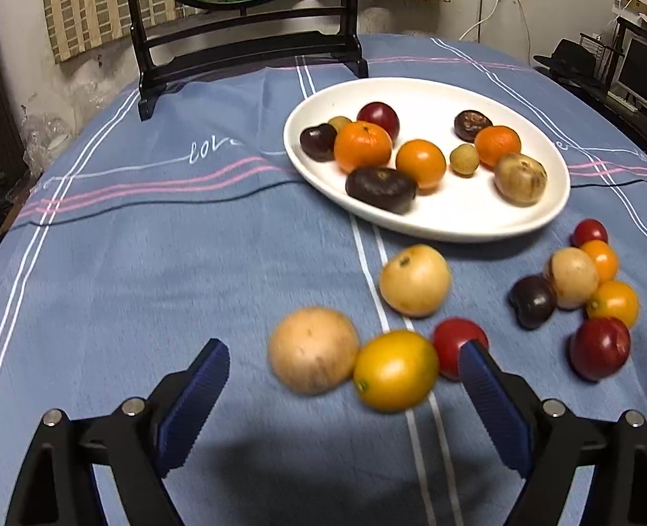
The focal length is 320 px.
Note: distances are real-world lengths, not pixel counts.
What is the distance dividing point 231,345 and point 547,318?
0.603 ft

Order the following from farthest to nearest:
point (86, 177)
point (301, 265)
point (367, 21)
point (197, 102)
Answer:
point (367, 21) → point (197, 102) → point (86, 177) → point (301, 265)

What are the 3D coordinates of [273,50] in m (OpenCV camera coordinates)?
(-0.086, -0.339, 0.429)

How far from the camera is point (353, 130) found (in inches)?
8.87

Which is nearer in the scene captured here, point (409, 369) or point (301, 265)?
point (409, 369)

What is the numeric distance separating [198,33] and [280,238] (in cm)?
40.6

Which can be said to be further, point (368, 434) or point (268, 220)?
point (268, 220)

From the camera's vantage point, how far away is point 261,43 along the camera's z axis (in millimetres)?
419

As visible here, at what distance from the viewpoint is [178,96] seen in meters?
0.414

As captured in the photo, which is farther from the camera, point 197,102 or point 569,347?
point 197,102

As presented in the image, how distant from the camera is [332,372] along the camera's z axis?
0.137m

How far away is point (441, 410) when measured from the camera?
0.140 meters

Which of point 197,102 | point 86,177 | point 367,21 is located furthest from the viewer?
point 367,21

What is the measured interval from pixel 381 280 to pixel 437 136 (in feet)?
0.655

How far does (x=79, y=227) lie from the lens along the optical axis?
229 millimetres

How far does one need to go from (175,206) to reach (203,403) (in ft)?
0.637

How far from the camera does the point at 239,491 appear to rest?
11.8 cm

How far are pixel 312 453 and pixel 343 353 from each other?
52mm

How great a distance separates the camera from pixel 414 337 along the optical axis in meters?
0.136

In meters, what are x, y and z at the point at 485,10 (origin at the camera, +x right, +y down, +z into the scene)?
(0.619, -0.989, 0.839)

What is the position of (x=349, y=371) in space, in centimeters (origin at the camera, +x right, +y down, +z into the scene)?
(1.1, 5.0, 14.3)

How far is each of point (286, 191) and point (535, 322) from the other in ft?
0.632

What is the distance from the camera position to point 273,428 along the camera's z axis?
139mm
